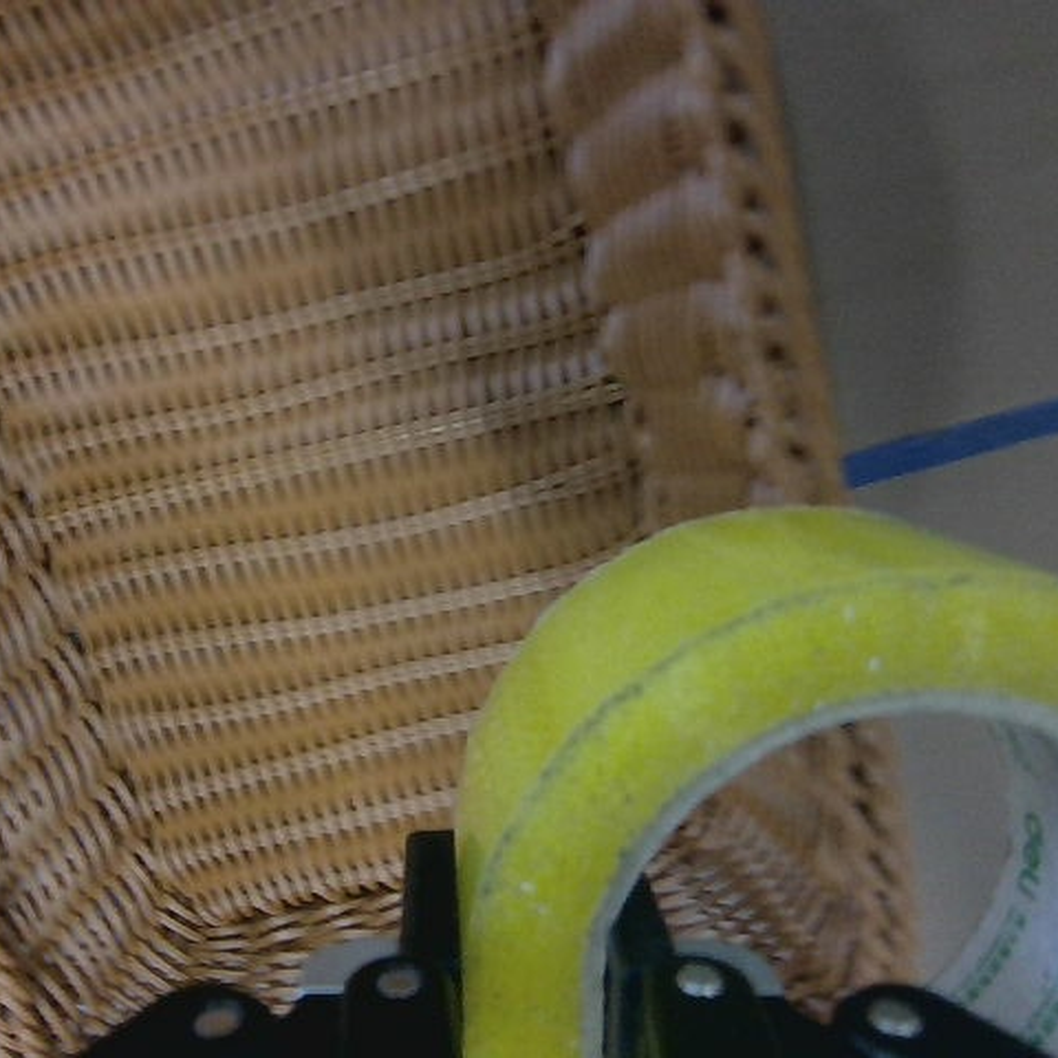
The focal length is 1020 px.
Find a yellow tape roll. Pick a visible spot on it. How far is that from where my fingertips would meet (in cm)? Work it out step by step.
Where the fingertips would meet: at (516, 898), depth ≈ 16.0 cm
Yellow tape roll: at (752, 629), depth ≈ 11.2 cm
Ahead = object depth − fingertip depth = 11.2 − 16.0 = -4.8 cm
Right of the fingertips ≈ 2.2 cm
Down from the fingertips ≈ -4.7 cm
Straight-line distance = √(ahead² + right² + down²) = √((-4.8)² + 2.2² + (-4.7)²) = 7.1 cm
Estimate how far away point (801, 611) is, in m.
0.111
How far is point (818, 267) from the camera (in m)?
0.257
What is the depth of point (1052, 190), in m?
0.248
